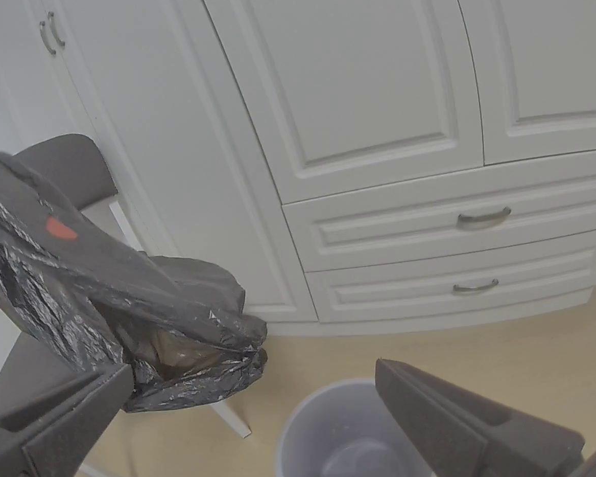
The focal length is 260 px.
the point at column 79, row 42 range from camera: 15.0 inches
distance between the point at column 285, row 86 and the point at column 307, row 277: 16.7 inches
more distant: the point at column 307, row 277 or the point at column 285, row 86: the point at column 307, row 277
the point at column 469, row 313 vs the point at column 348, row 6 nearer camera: the point at column 348, row 6
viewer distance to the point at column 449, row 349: 24.5 inches
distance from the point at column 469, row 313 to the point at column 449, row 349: 4.1 inches
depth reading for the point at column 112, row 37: 14.9 inches
